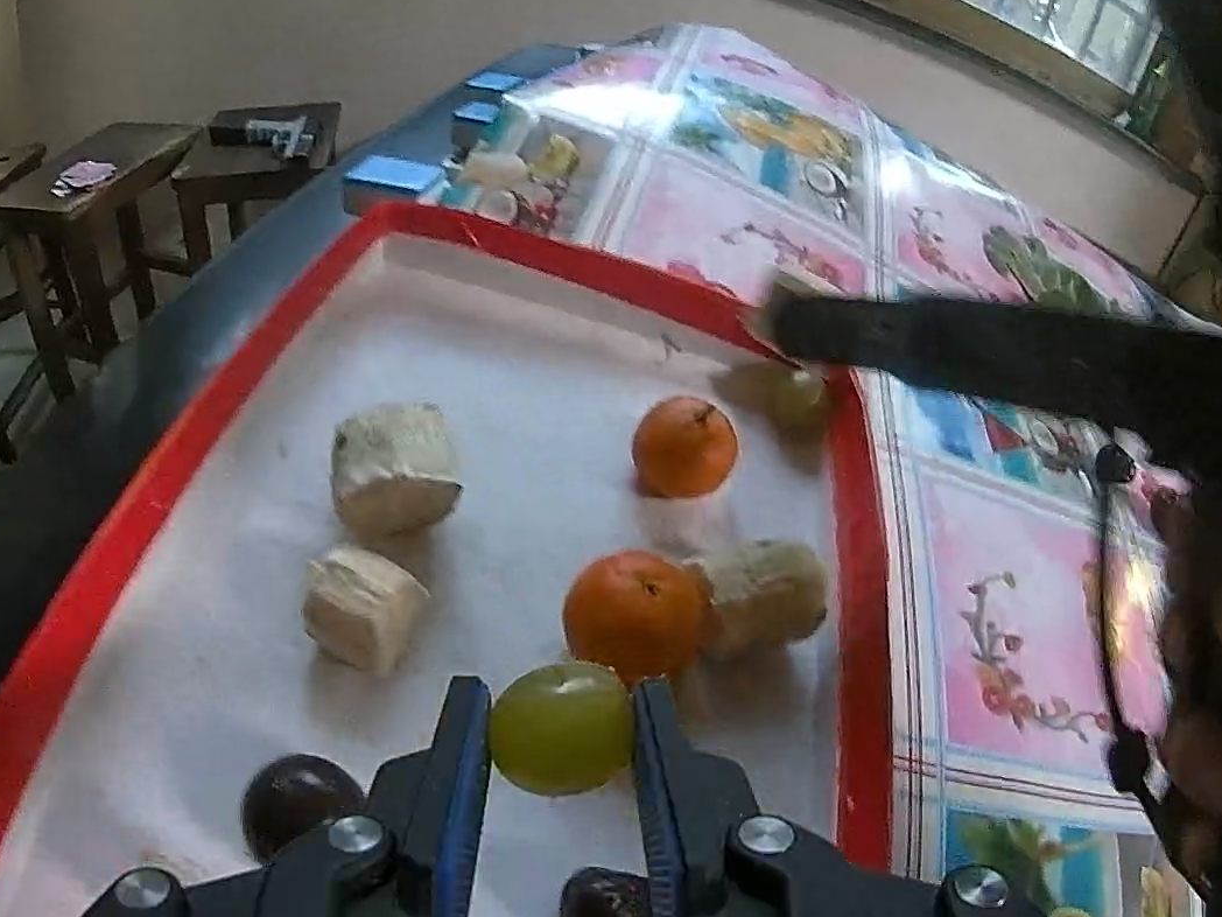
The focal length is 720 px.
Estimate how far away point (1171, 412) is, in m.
0.078
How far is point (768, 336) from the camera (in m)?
0.188
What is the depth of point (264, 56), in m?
1.180
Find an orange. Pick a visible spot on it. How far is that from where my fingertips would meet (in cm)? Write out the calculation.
Where the fingertips would meet: at (559, 700), depth ≈ 13.1 cm
Orange: at (636, 610), depth ≈ 17.1 cm
Forward = object depth - fingertip depth = 17.1 - 13.1 = 4.0 cm
Right of the fingertips ≈ 1.8 cm
Down from the fingertips ≈ -1.1 cm
Straight-line distance = sqrt(forward^2 + right^2 + down^2) = sqrt(4.0^2 + 1.8^2 + (-1.1)^2) = 4.5 cm
